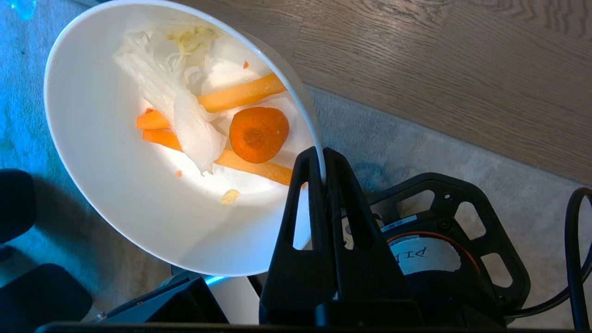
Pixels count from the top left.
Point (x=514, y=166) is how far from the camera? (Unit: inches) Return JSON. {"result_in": 27.9}
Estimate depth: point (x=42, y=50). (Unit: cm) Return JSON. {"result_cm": 86.0}
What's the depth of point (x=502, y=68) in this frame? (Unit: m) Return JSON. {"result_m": 0.651}
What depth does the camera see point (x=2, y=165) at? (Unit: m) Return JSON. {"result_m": 1.034}
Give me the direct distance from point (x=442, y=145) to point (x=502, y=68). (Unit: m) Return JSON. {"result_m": 0.208}
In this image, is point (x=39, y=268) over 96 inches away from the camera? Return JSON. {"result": false}
